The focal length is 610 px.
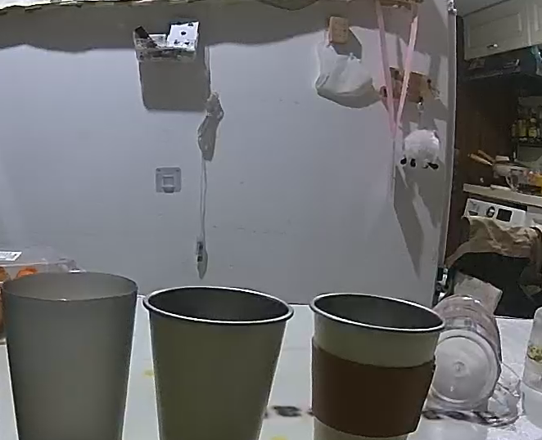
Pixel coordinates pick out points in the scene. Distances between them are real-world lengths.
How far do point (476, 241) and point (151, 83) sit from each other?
84.5cm

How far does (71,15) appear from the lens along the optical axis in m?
1.292

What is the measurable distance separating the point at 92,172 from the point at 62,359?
1099mm

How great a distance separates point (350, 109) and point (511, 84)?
2.464 metres

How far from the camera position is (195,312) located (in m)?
0.375

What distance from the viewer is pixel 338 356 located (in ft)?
1.114

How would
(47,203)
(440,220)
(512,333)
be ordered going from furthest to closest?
(440,220)
(47,203)
(512,333)

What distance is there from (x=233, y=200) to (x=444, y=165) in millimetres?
531

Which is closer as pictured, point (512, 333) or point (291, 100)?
point (512, 333)

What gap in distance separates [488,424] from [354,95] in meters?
1.046

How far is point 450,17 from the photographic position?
1.435 meters

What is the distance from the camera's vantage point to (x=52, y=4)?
124.9cm

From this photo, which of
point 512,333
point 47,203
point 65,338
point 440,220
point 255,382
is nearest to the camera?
point 65,338

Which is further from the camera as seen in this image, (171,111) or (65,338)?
(171,111)

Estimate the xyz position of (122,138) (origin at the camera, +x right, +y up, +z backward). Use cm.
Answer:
(-32.4, 18.9, -134.6)

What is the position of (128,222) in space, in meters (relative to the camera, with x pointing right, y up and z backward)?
(-0.319, -0.002, -1.365)

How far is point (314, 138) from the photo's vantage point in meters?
1.410

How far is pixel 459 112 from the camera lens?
368.9cm

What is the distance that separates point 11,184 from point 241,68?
0.587m

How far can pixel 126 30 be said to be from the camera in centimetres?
131.5

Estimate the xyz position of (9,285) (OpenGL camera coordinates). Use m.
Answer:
(-0.149, -0.035, -0.326)

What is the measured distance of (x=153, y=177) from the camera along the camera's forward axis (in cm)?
136.6

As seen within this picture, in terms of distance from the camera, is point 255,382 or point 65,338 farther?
point 255,382
